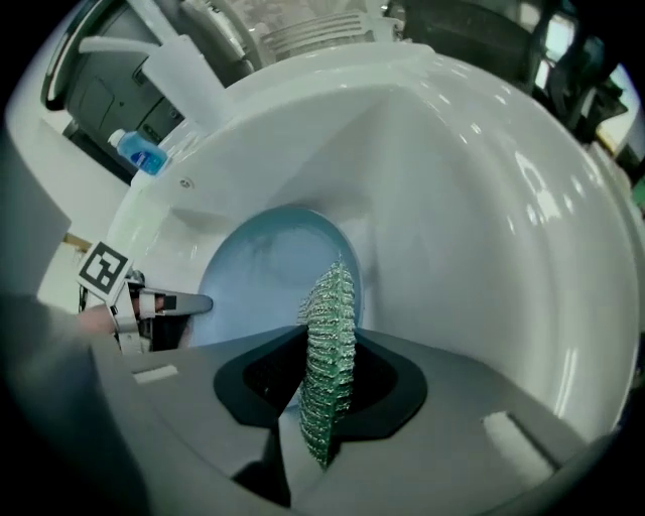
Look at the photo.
Q1. Could you tell me how far apart the spot at pixel column 325, row 115 and the spot at pixel column 215, row 148 really are? No need to be exact.
A1. It's about 124 mm.

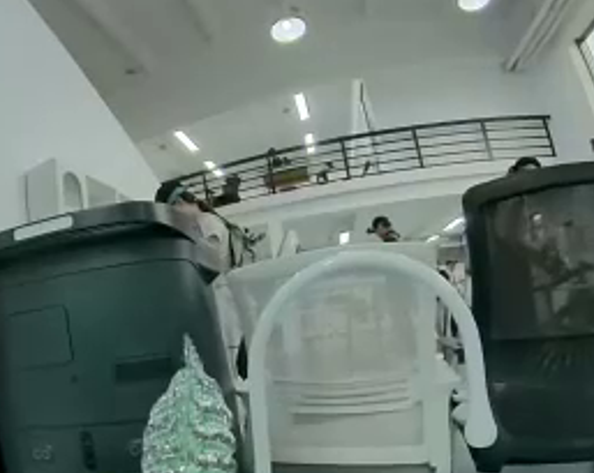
Q2. Could you tell me how far apart the spot at pixel column 287, row 130 and the spot at pixel column 91, row 141 really are? No need to be exact.
A2. It's about 4181 mm.

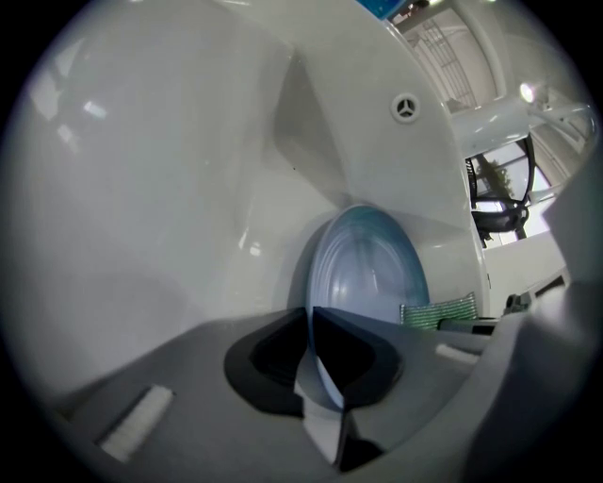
Q3. Could you tell me how far apart the spot at pixel column 240, row 182 and the spot at pixel column 234, row 279 really are? No need to be exact.
A3. It's about 65 mm.

